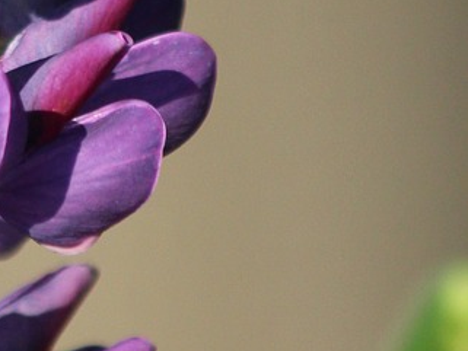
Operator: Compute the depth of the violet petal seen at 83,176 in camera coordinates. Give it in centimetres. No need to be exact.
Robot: Around 23 cm
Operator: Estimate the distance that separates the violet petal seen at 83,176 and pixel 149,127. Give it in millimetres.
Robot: Around 6 mm
